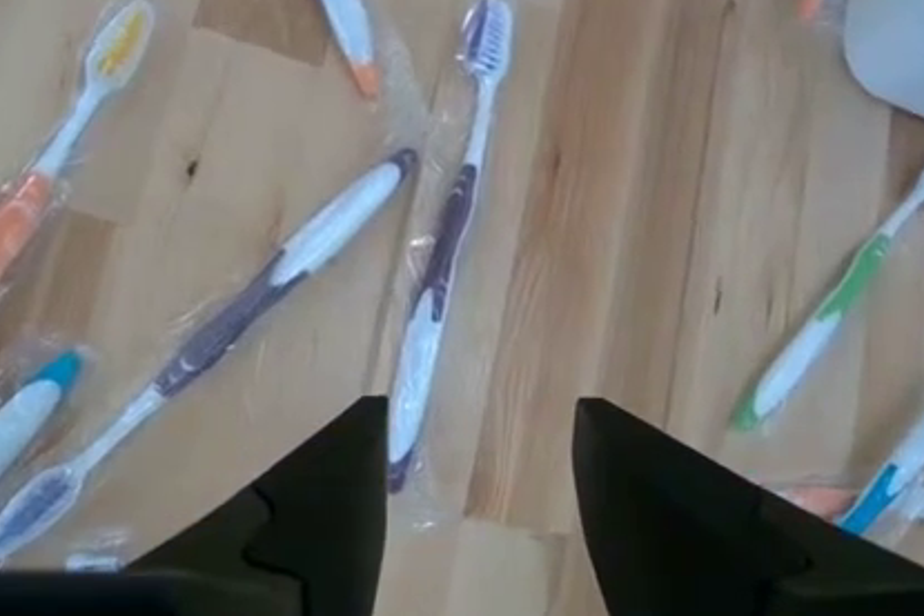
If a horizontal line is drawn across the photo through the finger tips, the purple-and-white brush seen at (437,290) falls above it.
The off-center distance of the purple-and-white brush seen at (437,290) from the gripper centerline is 0.2cm left.
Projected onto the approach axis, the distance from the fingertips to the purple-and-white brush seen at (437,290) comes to 15.0cm.
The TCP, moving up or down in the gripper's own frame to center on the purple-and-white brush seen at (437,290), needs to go 3.1cm down.
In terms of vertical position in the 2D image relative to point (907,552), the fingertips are further up.
